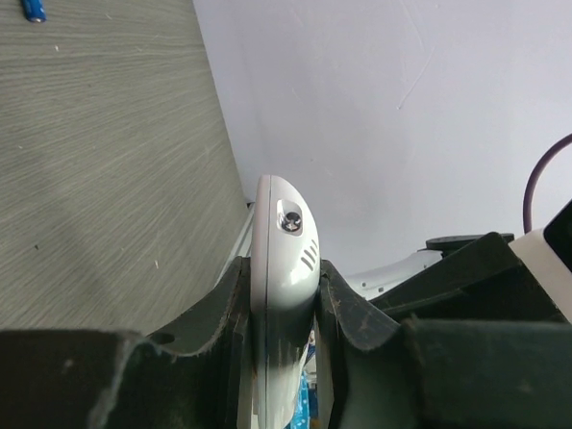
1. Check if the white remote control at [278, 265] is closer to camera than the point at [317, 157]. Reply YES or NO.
YES
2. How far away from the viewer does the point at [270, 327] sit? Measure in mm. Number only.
95
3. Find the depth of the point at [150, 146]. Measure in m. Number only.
0.387
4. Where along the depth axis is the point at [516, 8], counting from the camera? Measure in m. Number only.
0.583
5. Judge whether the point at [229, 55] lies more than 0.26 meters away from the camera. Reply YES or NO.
YES
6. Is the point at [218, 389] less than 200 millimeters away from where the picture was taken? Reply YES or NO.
YES
